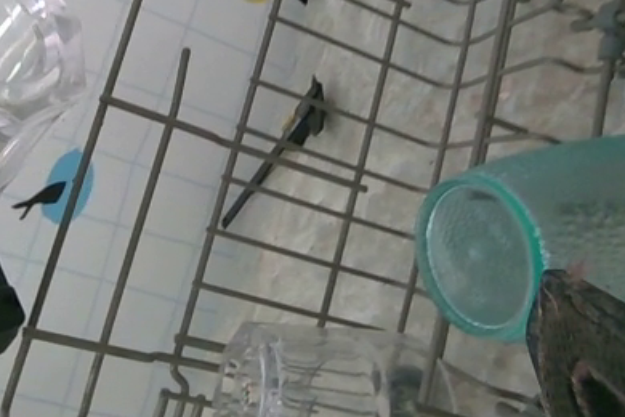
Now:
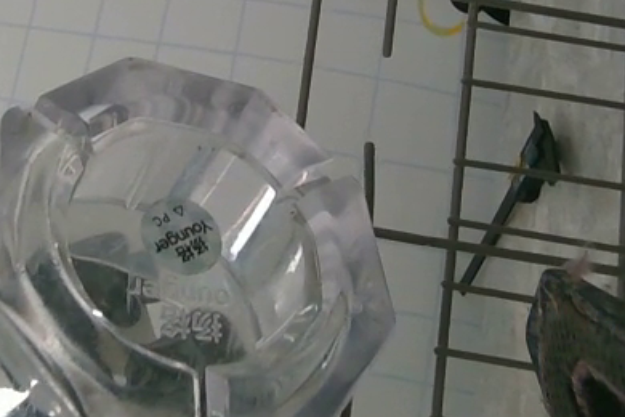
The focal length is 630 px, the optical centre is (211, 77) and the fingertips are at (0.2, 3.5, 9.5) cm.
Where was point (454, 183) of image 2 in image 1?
[247, 96]
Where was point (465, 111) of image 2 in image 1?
[267, 40]
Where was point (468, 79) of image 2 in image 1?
[274, 15]
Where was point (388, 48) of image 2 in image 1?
out of view
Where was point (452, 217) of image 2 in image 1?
[240, 124]
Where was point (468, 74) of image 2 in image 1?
[275, 10]
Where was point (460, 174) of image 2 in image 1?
[253, 90]
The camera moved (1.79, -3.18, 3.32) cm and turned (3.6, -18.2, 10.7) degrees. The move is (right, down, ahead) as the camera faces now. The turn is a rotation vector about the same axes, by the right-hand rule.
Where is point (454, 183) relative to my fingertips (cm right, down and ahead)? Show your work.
Match in image 1: (247, 96)
Lens distortion: small
With the camera's turn undone = (247, 96) rotated by (-3.6, 18.2, -10.7) degrees = (465, 111)
Disparity in y = 111 - 183 = -72 px
Pixels from centre = 111 - 77 = 34 px
Depth = (focal length × move down - pixels from centre × move ahead) / disparity = (630 × (-3.18) - 34 × 3.32) / (-72) = (-2003.4 - 112.88) / (-72) = -2116.28 / (-72) = 29.4 cm
Right of the camera = (x - centre x) × depth / focal length = (454 - 211) × 29.4 / 630 = 11.3 cm
Down from the camera = (y - centre y) × depth / focal length = (183 - 77) × 29.4 / 630 = 4.9 cm
From the fingertips = (right, down, depth) - fingertips = (11.3, 4.9, 29.4) - (0.2, 3.5, 9.5) = (11.1, 1.4, 19.9) cm
Between the fingers? no
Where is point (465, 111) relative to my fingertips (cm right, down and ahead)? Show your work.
Match in image 1: (267, 40)
Lens distortion: small
With the camera's turn undone = (267, 40) rotated by (-3.6, 18.2, -10.7) degrees = (475, 48)
Disparity in y = 48 - 111 = -63 px
Pixels from centre = 48 - 77 = -29 px
Depth = (focal length × move down - pixels from centre × move ahead) / disparity = (630 × (-3.18) - (-29) × 3.32) / (-63) = (-2003.4 - (-96.28)) / (-63) = -1907.12 / (-63) = 30.3 cm
Right of the camera = (x - centre x) × depth / focal length = (465 - 211) × 30.3 / 630 = 12.2 cm
Down from the camera = (y - centre y) × depth / focal length = (111 - 77) × 30.3 / 630 = 1.6 cm
From the fingertips = (right, down, depth) - fingertips = (12.2, 1.6, 30.3) - (0.2, 3.5, 9.5) = (12.0, -1.9, 20.8) cm
Between the fingers? no
